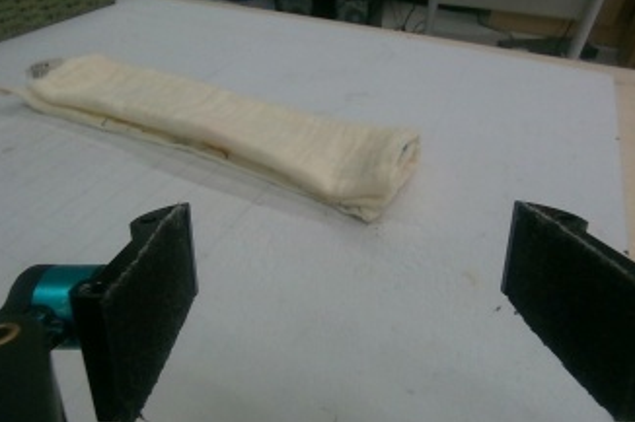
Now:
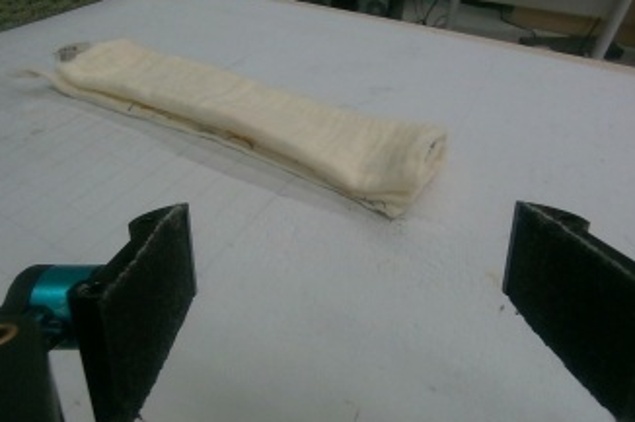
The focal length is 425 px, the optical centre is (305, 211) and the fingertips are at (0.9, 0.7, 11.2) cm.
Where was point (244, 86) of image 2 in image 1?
[218, 97]
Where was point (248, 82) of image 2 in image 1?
[223, 93]
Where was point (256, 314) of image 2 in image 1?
[233, 322]
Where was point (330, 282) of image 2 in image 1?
[306, 289]
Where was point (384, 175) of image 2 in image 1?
[358, 180]
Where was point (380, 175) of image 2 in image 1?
[355, 180]
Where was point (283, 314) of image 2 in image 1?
[260, 321]
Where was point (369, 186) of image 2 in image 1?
[344, 191]
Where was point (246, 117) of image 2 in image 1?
[220, 127]
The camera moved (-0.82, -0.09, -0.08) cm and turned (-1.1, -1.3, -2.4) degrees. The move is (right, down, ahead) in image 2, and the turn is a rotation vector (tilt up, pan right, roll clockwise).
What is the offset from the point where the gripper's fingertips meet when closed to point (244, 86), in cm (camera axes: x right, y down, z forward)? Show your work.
In image 1: (218, 97)
Lens distortion: small
With the camera's turn undone = (218, 97) rotated by (1.1, 1.3, 2.4) degrees = (233, 85)
Shift in x = 233 − 244 = -11 px
Pixels from centre = 233 − 305 = -72 px
Depth = (focal length × move right − pixels from centre × move ahead) ÷ shift = (425 × (-0.82) − (-72) × (-0.08)) ÷ (-11) = (-348.5 − 5.76) ÷ (-11) = -354.26 ÷ (-11) = 32.2 cm
Right of the camera = (x − centre x) × depth ÷ focal length = (244 − 305) × 32.2 ÷ 425 = -4.6 cm
Down from the camera = (y − centre y) × depth ÷ focal length = (86 − 211) × 32.2 ÷ 425 = -9.5 cm
Offset = (right, down, depth) − fingertips = (-4.6, -9.5, 32.2) − (0.9, 0.7, 11.2) = (-5.5, -10.2, 21.0) cm
If I closed now, would that point be between the fingertips? no
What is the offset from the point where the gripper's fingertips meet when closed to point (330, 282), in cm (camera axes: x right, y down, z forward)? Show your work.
In image 1: (306, 289)
Lens distortion: small
With the camera's turn undone = (306, 289) rotated by (1.1, 1.3, 2.4) degrees = (313, 281)
Shift in x = 313 − 330 = -17 px
Pixels from centre = 313 − 305 = 8 px
Depth = (focal length × move right − pixels from centre × move ahead) ÷ shift = (425 × (-0.82) − 8 × (-0.08)) ÷ (-17) = (-348.5 − (-0.64)) ÷ (-17) = -347.86 ÷ (-17) = 20.5 cm
Right of the camera = (x − centre x) × depth ÷ focal length = (330 − 305) × 20.5 ÷ 425 = 1.2 cm
Down from the camera = (y − centre y) × depth ÷ focal length = (282 − 211) × 20.5 ÷ 425 = 3.4 cm
Offset = (right, down, depth) − fingertips = (1.2, 3.4, 20.5) − (0.9, 0.7, 11.2) = (0.3, 2.7, 9.3) cm
If I closed now, would that point be between the fingertips? no
